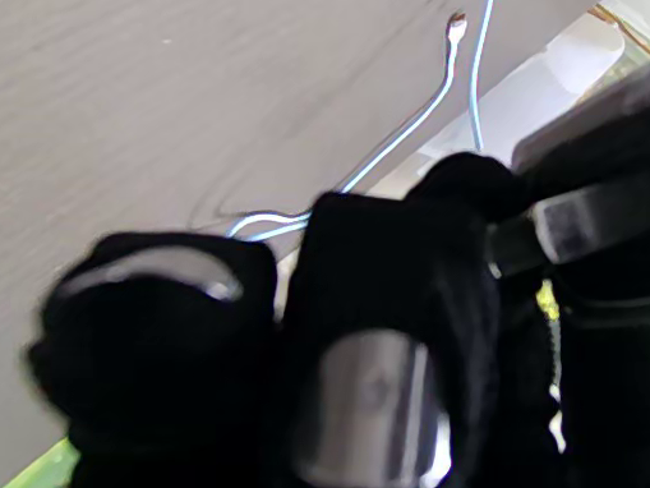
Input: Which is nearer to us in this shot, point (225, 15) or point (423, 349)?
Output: point (423, 349)
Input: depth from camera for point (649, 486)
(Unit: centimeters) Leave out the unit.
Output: 10.3
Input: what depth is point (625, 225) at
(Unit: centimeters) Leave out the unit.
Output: 9.2
